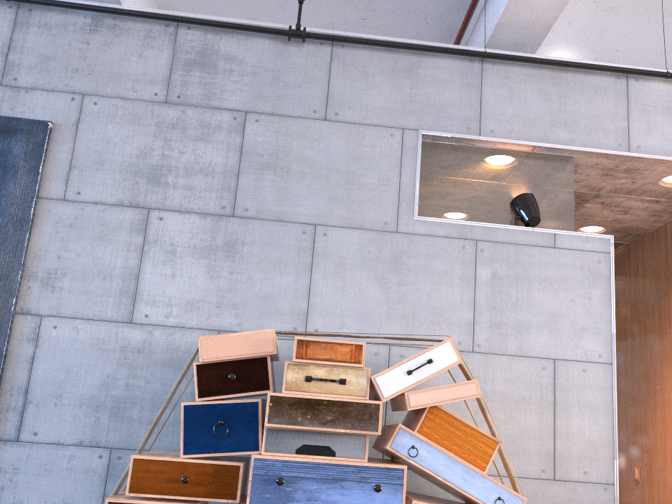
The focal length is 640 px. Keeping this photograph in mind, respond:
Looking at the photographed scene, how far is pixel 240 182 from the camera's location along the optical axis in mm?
3934

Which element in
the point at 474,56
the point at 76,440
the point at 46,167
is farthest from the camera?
the point at 474,56

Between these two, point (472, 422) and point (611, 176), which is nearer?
point (472, 422)

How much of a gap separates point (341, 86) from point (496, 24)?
1.10 meters

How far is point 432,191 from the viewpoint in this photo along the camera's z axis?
4.11 metres

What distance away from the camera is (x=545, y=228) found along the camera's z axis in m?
4.09

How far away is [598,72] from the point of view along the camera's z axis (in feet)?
14.1

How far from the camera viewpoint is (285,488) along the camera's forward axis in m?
2.80

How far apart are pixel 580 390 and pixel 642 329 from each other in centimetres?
224

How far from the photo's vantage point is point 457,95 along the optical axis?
4175 mm

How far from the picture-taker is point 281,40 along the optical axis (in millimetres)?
4196

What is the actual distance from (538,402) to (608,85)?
2177mm

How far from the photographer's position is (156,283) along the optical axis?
3.75 metres

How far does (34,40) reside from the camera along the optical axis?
4087 mm

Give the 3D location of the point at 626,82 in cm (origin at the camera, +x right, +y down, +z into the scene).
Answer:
(196, -114, 428)

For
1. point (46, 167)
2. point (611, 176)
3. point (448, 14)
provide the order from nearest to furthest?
point (46, 167) < point (611, 176) < point (448, 14)

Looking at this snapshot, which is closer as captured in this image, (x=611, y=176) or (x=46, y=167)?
(x=46, y=167)

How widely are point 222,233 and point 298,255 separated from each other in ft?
1.56

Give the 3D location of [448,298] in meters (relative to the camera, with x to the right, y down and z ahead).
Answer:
(0.68, 0.28, 3.83)

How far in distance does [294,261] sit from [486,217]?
1277 mm

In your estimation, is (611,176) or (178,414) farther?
(611,176)

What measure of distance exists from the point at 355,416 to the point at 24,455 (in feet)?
6.28

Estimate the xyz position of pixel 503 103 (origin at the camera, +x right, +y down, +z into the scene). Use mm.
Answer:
(1101, -979, 4182)
